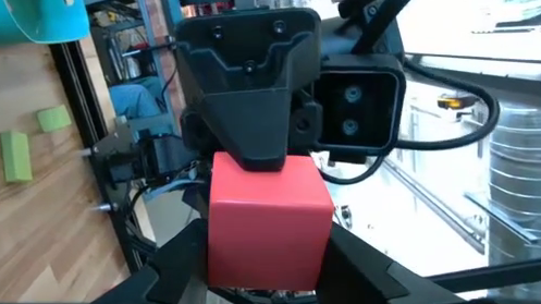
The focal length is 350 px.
Any idea how wide the block seen at x=270, y=206 is?
Answer:
3 cm
How far is the block seen at x=270, y=206 from me, looking through this camera?
Answer:
9 cm
